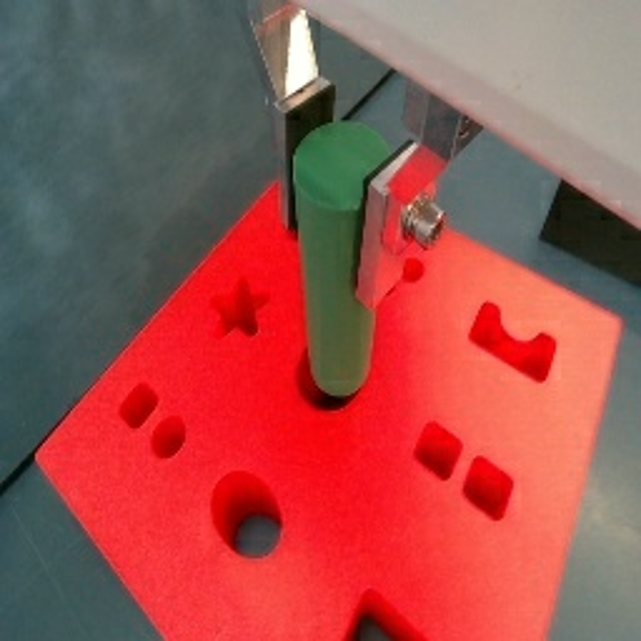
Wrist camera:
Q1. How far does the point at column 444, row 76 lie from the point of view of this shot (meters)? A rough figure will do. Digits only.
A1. 0.07

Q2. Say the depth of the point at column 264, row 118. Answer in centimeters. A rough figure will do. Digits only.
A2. 36

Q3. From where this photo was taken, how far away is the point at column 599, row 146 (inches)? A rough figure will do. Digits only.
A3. 2

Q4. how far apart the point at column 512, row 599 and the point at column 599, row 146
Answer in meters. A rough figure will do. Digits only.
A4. 0.15

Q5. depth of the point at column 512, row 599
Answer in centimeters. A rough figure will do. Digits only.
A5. 16

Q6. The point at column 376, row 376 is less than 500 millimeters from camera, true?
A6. yes

